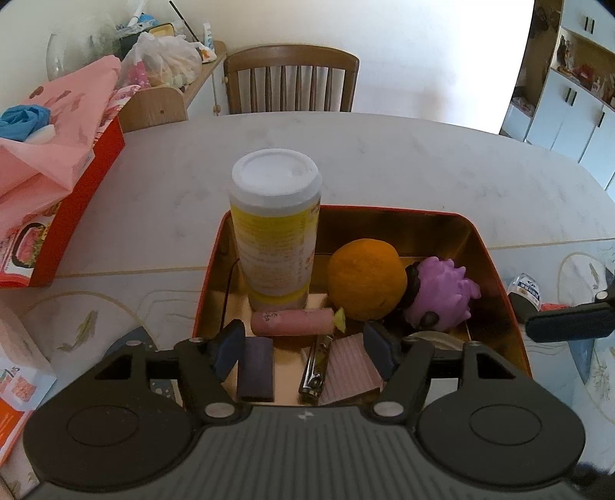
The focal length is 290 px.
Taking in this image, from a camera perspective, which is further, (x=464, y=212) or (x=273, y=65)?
(x=273, y=65)

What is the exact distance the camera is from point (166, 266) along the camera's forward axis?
23.2 centimetres

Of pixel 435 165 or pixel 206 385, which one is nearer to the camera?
pixel 206 385

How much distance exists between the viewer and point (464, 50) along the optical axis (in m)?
0.819

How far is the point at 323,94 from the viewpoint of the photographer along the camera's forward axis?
2.989ft

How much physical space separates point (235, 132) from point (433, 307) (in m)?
0.355

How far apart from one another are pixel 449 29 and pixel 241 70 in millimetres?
820

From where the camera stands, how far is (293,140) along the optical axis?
0.369 m

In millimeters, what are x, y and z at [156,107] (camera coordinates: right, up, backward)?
(-251, 252, -395)

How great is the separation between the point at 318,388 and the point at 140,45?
1.815 ft

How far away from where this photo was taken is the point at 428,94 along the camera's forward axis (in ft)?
3.236

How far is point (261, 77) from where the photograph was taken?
846 mm

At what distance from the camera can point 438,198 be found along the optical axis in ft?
0.995

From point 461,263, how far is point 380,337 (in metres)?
0.122

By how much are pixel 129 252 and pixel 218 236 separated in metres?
0.137

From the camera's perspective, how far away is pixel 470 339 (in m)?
0.184

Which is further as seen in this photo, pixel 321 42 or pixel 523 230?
pixel 321 42

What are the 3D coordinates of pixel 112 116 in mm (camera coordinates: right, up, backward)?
(-187, 137, -211)

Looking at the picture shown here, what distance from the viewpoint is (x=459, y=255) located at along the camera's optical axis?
7.92 inches

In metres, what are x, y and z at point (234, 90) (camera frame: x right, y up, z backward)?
(-0.235, 0.558, -0.837)

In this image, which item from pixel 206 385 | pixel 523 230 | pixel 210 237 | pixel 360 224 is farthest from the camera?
pixel 523 230

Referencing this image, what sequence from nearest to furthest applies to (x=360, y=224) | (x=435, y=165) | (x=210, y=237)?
(x=360, y=224) < (x=210, y=237) < (x=435, y=165)

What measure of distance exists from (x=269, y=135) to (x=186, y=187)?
14.5 centimetres
